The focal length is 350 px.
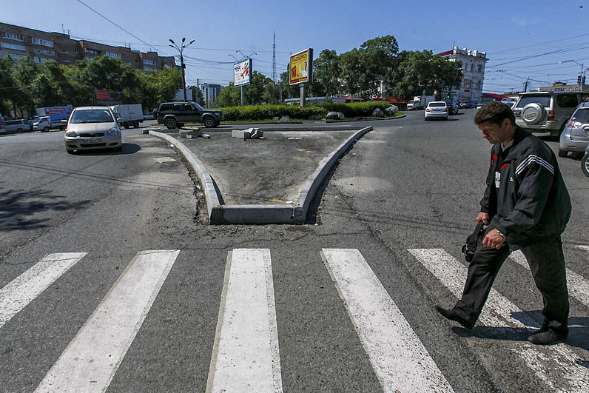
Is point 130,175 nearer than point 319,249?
No

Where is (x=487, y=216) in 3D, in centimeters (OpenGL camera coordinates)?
(153, -15, -292)

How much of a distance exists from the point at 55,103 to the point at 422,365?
65.5 meters

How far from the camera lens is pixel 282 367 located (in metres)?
2.42

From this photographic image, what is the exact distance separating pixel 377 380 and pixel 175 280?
7.09 ft

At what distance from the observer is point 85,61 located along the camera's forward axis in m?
60.5

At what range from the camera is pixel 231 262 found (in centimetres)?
403

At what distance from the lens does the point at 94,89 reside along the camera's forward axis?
191 ft

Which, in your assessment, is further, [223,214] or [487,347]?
[223,214]

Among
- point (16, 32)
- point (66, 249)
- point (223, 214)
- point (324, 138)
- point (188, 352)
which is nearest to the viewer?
point (188, 352)

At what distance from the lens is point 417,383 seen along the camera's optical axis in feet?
7.71

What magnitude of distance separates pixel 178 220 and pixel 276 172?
3.36 meters

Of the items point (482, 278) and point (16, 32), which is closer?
point (482, 278)

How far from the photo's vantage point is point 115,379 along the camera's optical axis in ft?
7.29

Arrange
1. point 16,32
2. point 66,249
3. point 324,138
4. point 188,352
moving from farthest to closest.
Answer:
point 16,32, point 324,138, point 66,249, point 188,352

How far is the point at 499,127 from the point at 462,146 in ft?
41.4

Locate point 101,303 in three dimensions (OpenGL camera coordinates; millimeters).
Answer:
(-1767, -979, -3095)

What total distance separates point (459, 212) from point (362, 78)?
241ft

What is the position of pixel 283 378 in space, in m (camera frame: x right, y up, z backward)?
(-0.08, -1.18, -2.32)

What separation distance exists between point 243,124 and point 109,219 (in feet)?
77.6

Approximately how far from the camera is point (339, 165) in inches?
398

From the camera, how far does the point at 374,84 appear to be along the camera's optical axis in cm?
7498

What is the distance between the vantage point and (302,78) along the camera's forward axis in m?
35.8
